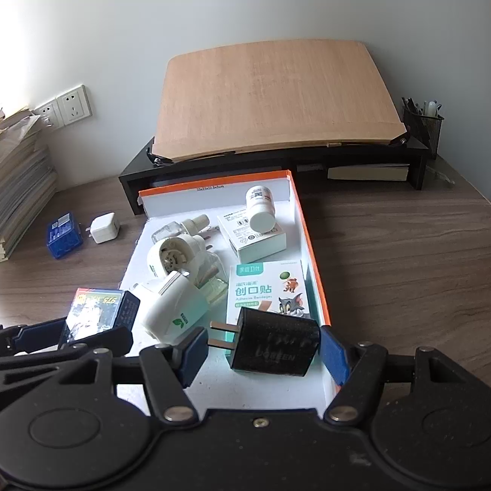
Please check if the white bottle located at (x=260, y=203)'s width goes beyond 1.2 cm.
yes
which is deeper the black plug charger located at (x=270, y=343) or the white bottle located at (x=260, y=203)
the white bottle
